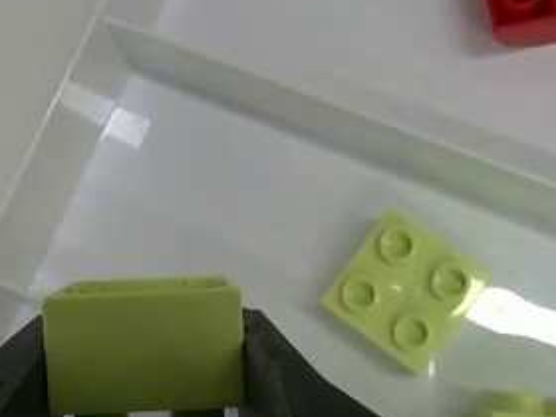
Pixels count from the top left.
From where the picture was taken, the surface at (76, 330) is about 0.120 meters away.
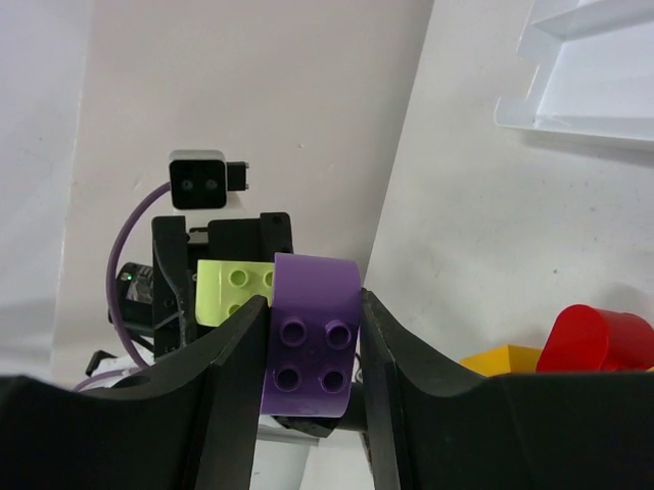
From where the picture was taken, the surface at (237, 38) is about 0.690 meters away.
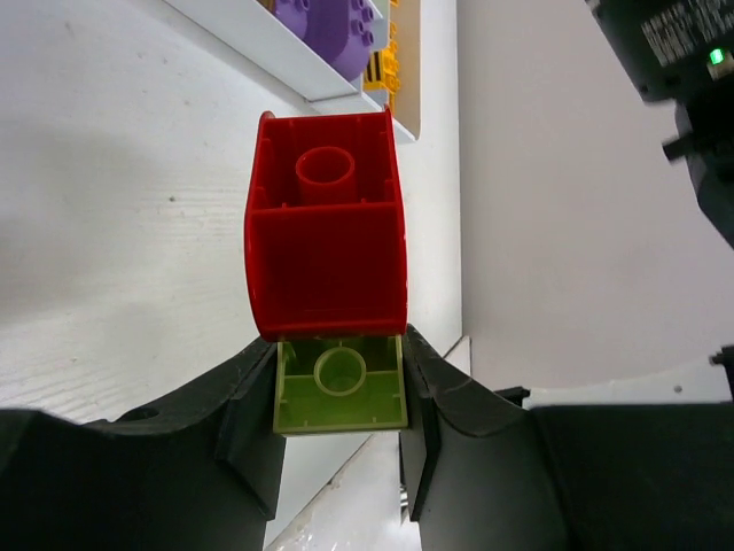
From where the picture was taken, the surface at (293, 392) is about 0.113 meters away.
